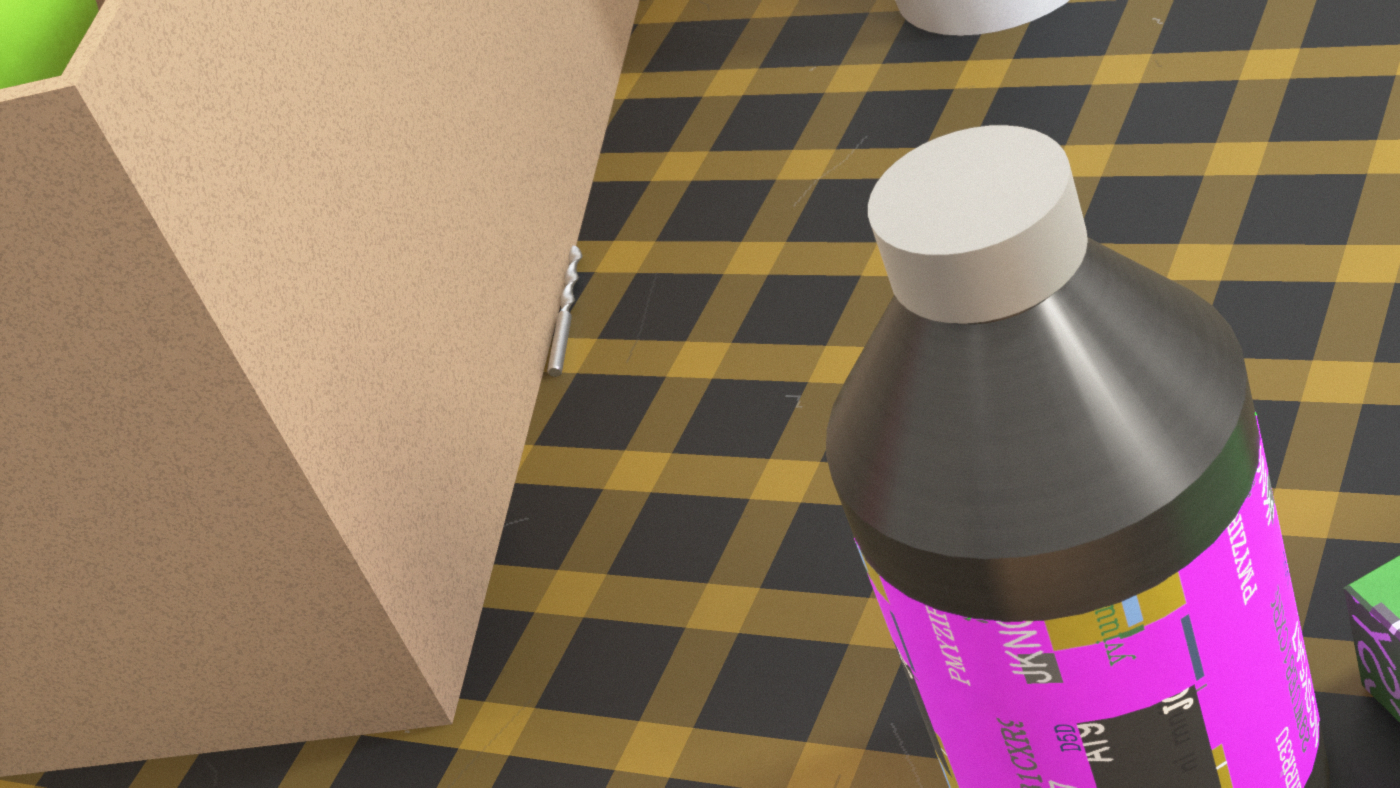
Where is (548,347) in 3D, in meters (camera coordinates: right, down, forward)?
(-0.039, -0.012, 0.567)

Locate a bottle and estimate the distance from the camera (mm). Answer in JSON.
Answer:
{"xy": [1065, 495], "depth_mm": 321}

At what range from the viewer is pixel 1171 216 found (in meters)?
0.529

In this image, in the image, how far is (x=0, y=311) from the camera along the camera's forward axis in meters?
0.410

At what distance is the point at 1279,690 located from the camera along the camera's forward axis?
1.188 feet

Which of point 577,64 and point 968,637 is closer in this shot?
point 968,637

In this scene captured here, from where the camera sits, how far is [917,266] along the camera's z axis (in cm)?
31.6

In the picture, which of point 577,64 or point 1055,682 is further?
point 577,64

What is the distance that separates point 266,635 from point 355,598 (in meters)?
0.025

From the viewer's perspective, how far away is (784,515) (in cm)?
49.3

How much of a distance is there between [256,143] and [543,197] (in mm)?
156

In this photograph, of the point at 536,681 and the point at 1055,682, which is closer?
the point at 1055,682

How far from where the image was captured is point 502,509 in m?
0.522

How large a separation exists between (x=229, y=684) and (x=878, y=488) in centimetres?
19.7

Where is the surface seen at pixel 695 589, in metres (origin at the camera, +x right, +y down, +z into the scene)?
(-0.001, 0.043, 0.484)

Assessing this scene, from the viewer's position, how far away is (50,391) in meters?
0.423

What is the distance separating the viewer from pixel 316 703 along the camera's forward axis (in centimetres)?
47.8

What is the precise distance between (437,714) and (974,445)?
7.47 inches
